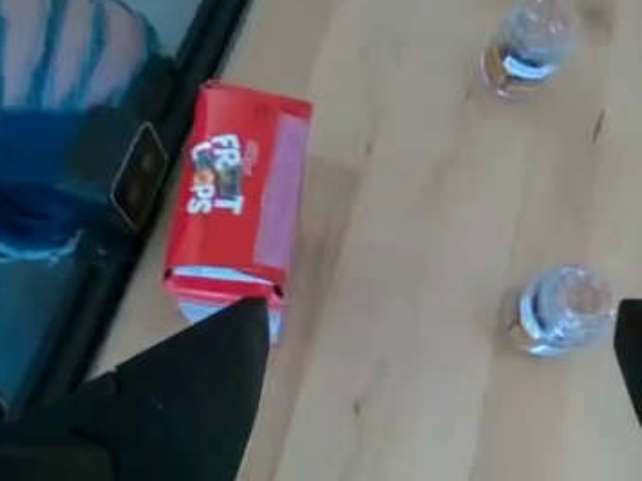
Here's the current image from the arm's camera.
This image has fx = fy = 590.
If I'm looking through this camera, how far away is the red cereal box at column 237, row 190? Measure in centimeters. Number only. 19.4
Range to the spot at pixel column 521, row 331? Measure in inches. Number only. 11.8
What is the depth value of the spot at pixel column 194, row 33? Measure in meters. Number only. 0.356
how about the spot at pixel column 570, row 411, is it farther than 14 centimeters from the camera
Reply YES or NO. YES
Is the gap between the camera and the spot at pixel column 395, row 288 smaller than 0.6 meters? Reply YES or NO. YES
